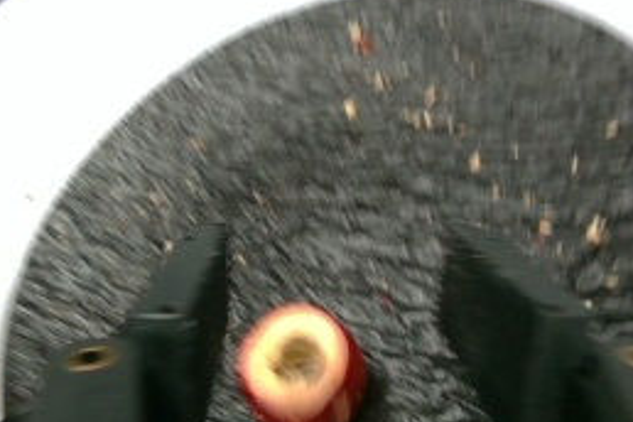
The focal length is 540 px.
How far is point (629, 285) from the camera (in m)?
0.115
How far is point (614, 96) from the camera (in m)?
0.140
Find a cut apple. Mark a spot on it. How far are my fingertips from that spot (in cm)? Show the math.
Where the fingertips would meet: at (335, 249), depth ≈ 11.2 cm
Cut apple: at (300, 356), depth ≈ 12.6 cm
Ahead = object depth - fingertip depth = 12.6 - 11.2 = 1.4 cm
Right of the fingertips ≈ -0.7 cm
Down from the fingertips ≈ 2.6 cm
Total distance = √(ahead² + right² + down²) = √(1.4² + (-0.7)² + 2.6²) = 3.0 cm
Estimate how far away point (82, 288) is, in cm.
18.5
